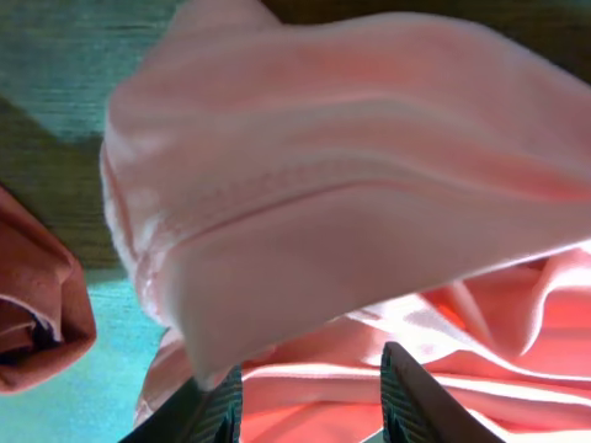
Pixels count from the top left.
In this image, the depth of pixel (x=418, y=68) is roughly 2.9 inches.
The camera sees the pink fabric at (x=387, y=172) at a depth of 2.8 inches.
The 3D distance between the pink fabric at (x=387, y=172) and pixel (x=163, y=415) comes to 2.1 inches.
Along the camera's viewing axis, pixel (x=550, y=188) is 2.9 inches out.
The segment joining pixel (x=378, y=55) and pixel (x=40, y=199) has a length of 4.3 inches.
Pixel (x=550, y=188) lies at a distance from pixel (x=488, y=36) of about 1.2 inches.
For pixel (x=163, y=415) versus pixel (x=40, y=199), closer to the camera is pixel (x=163, y=415).
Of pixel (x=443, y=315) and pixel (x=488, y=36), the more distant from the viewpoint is pixel (x=443, y=315).
